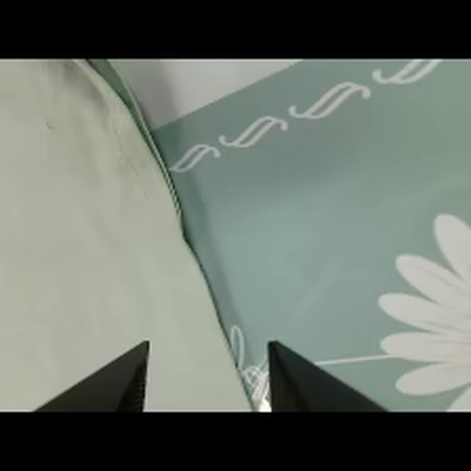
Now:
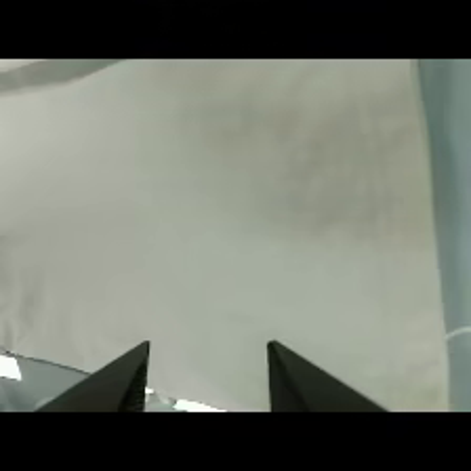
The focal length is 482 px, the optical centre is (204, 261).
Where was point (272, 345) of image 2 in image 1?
on the gripper
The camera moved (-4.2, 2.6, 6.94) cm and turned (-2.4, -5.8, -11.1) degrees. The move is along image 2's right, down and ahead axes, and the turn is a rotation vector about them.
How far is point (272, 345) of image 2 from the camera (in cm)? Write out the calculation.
Match in image 1: it moves with the camera, so can't triangulate
Estimated depth ≈ 18.9 cm
